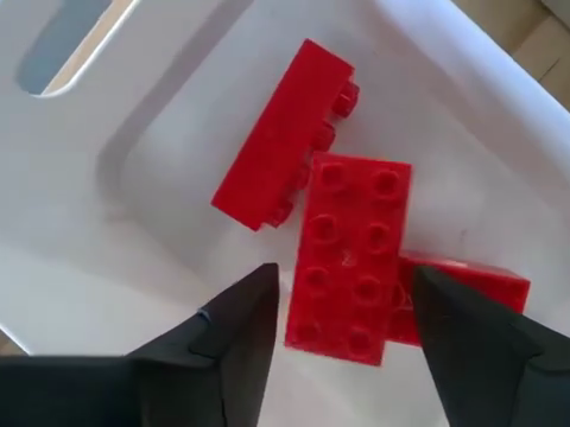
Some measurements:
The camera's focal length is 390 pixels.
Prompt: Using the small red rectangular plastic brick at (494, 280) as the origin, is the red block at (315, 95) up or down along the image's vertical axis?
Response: up

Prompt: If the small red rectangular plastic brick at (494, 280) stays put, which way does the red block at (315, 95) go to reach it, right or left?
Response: right

